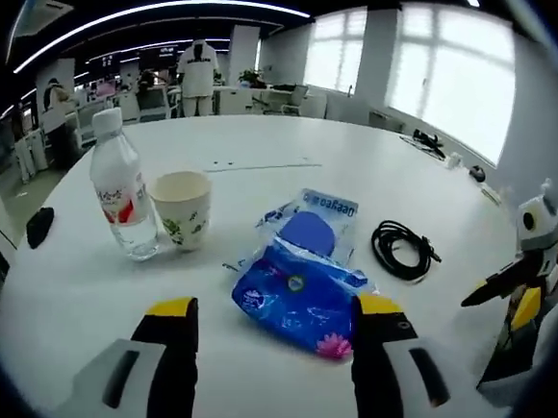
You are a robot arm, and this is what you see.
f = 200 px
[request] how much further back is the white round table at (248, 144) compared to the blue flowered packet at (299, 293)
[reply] 0.379 meters
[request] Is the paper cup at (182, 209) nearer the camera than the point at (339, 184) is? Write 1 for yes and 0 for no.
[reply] 1
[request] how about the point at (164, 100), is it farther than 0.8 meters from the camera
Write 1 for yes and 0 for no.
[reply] 1
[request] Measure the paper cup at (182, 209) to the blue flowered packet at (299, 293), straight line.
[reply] 0.142 meters
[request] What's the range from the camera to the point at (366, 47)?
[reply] 2.205 meters
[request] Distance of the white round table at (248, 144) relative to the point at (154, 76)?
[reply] 2.165 meters
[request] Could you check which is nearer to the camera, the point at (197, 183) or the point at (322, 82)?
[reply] the point at (197, 183)
